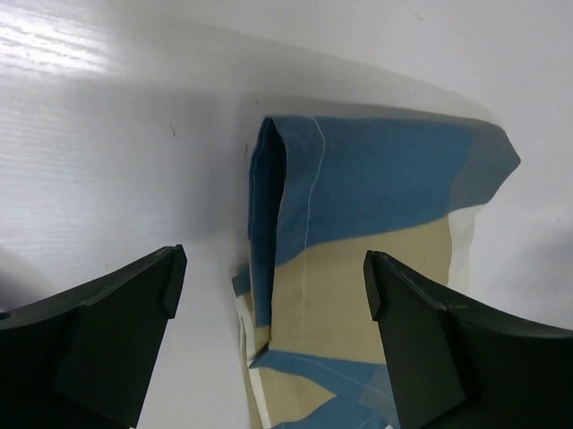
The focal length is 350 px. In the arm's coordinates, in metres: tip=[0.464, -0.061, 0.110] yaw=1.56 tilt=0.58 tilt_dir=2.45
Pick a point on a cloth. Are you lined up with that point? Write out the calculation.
Cloth: at (397, 183)
Spot straight below the gripper: (223, 187)
Gap right in the picture ~ 0.094 m
Gap up in the picture ~ 0.009 m
Picture right, in the arm's axes = (cos(yaw), sin(yaw)) = (cos(1.56), sin(1.56)) = (0.011, 1.000)
Picture up, in the arm's axes = (-sin(yaw), cos(yaw)) = (-1.000, 0.011)
Move = gap right * picture right + gap up * picture up = 0.094 * (0.011, 1.000) + 0.009 * (-1.000, 0.011) = (-0.008, 0.094) m
New position = tip + move = (0.464, -0.061) + (-0.008, 0.094) = (0.456, 0.033) m
Distance to move = sqrt((-0.008)**2 + 0.094**2) = 0.094 m
Lined up (within 0.02 m)? 0.094 >= 0.02, so no
